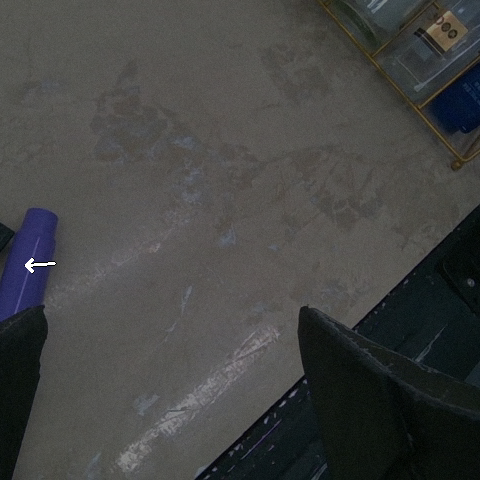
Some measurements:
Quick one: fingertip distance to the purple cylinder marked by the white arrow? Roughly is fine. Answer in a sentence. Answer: From the fingertips, the distance to the purple cylinder marked by the white arrow comes to 19 cm.
